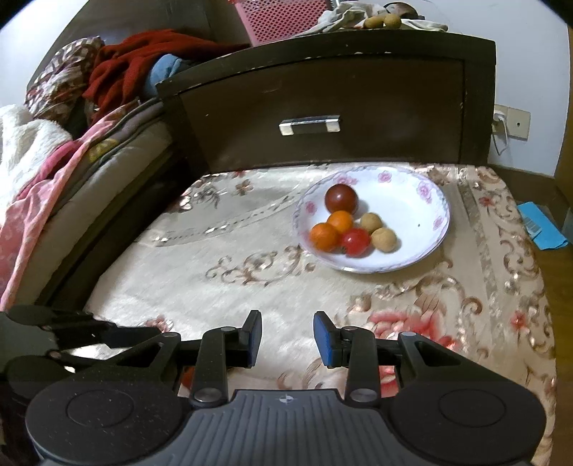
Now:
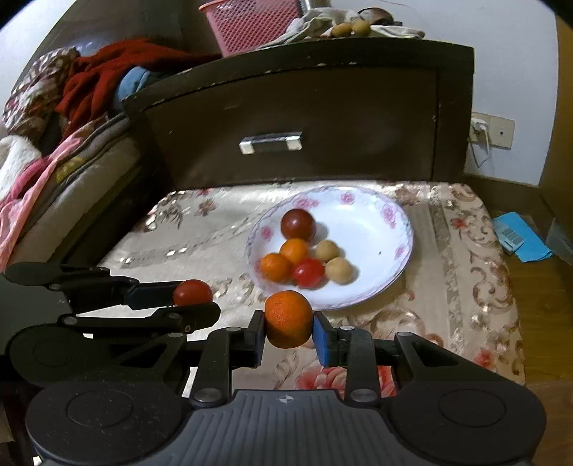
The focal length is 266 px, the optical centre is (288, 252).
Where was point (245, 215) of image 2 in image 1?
[284, 194]
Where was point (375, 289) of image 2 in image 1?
[418, 256]
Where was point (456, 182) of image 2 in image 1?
[482, 165]
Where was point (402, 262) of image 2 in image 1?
[442, 231]
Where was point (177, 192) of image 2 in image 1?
[211, 174]
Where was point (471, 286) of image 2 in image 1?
[501, 256]
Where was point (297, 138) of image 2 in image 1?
[336, 121]
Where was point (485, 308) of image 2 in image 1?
[516, 276]
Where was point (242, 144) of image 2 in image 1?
[281, 126]
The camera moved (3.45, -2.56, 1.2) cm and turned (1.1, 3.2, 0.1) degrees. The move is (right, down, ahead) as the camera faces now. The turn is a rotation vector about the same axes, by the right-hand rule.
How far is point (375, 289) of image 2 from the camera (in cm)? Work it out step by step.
Same point in image 1: (418, 256)
Lens distortion: too large to triangulate
Depth ≈ 21.3 cm
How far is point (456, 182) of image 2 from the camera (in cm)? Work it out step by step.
Same point in image 1: (482, 165)
Lens distortion: too large to triangulate
Depth ≈ 30.3 cm
